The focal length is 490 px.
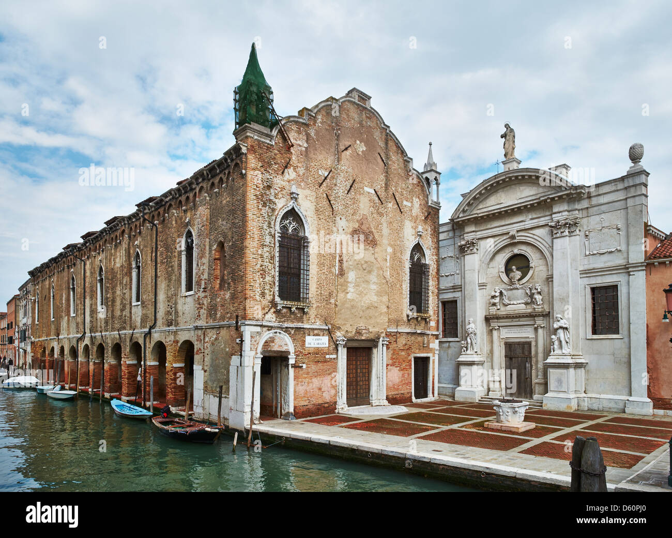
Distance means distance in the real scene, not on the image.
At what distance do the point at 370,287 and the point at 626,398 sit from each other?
9793 mm

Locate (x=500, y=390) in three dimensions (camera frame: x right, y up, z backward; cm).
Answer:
(703, -517, -2112)

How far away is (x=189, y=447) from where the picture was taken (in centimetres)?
1454

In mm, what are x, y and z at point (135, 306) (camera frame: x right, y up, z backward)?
(-9477, -1769, -23359)

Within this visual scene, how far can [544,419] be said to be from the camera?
16.2 meters

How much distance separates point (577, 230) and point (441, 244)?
6.60 m

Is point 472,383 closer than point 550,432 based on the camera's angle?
No

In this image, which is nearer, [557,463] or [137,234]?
[557,463]

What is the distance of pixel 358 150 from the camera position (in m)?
19.6

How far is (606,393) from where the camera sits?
58.7 ft

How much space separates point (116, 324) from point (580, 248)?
2195 centimetres

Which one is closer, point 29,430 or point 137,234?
point 29,430

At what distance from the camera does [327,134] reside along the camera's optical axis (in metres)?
18.4

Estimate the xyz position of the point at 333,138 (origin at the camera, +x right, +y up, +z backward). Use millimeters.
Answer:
(-107, 4903, -18594)

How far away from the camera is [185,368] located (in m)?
20.8

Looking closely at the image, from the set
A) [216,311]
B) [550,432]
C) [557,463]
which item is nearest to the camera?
[557,463]

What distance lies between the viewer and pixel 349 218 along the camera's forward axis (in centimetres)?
1888

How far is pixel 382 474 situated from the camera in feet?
36.2

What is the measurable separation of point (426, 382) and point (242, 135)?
43.4 feet

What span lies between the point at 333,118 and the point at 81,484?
1413cm

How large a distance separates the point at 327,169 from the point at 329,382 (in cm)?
770

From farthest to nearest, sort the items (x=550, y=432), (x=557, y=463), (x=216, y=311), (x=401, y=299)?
(x=401, y=299), (x=216, y=311), (x=550, y=432), (x=557, y=463)
